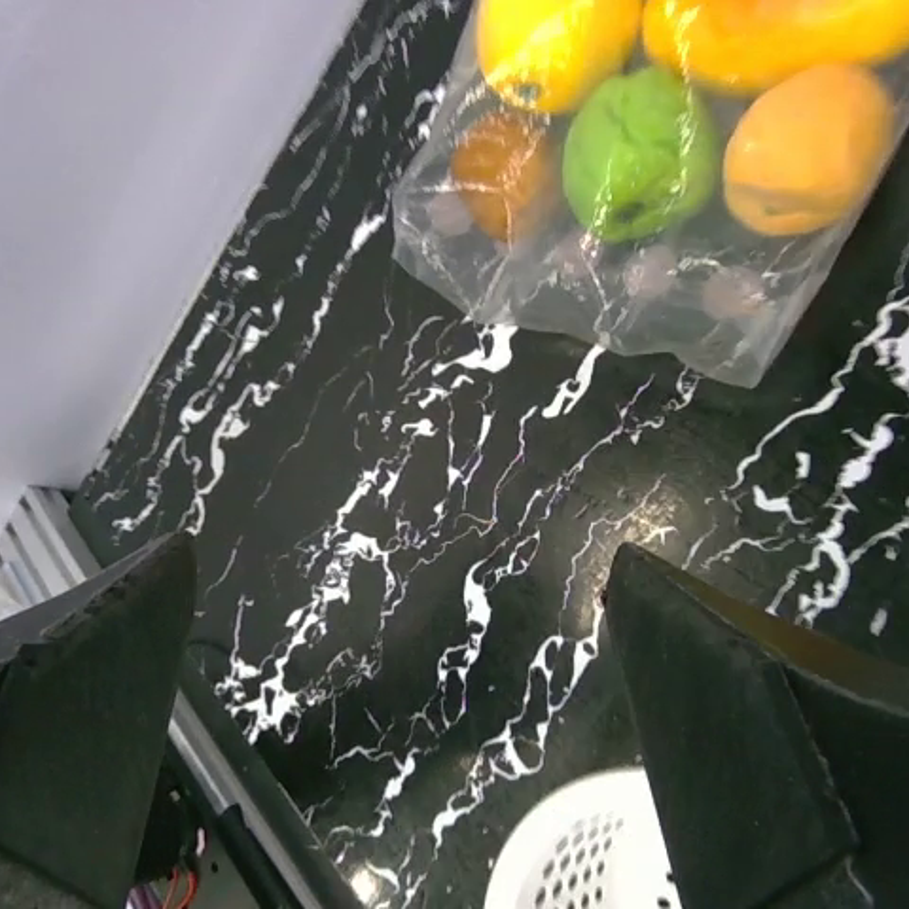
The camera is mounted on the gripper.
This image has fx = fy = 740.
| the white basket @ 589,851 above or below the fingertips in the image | below |
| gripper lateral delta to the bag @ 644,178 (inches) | right by 4.2 |
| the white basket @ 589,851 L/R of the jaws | right |
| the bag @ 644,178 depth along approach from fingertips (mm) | 211 |
